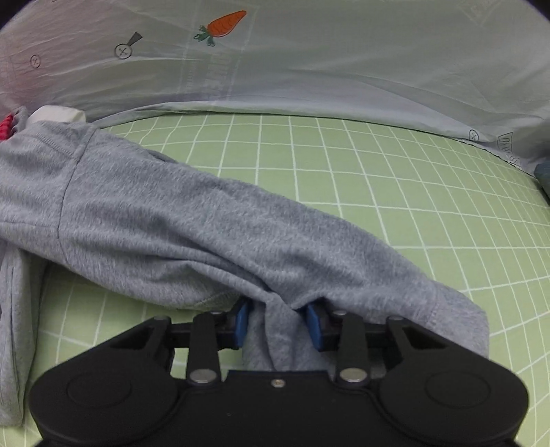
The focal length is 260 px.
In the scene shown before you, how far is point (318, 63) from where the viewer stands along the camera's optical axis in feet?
0.990

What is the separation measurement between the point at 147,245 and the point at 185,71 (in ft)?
0.985

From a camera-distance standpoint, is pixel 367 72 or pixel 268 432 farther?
pixel 367 72

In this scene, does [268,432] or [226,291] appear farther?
[226,291]

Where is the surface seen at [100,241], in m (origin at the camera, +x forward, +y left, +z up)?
(0.109, 0.093, -0.002)

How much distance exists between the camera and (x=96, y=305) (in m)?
0.153

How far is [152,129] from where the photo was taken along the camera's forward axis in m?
0.296

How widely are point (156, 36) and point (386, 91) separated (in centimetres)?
35.0

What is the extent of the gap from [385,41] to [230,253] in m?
0.371

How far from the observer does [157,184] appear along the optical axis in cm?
12.2

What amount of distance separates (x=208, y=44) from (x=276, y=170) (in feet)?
0.693

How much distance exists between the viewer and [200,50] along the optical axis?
0.264m

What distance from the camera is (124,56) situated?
0.776 feet

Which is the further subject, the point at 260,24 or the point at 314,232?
the point at 260,24

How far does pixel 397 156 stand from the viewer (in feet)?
0.954

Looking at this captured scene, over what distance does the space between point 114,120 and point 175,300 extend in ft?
1.142

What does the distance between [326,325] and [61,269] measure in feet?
0.744

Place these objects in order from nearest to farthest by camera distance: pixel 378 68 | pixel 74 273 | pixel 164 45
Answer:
pixel 74 273
pixel 164 45
pixel 378 68

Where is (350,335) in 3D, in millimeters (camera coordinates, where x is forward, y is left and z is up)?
(76, -22, -31)

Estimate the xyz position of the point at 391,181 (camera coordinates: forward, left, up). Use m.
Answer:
(0.259, -0.122, 0.062)

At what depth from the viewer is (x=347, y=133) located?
312 mm

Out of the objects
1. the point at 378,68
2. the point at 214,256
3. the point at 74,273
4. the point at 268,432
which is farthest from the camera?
the point at 378,68

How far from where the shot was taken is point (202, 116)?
317 millimetres
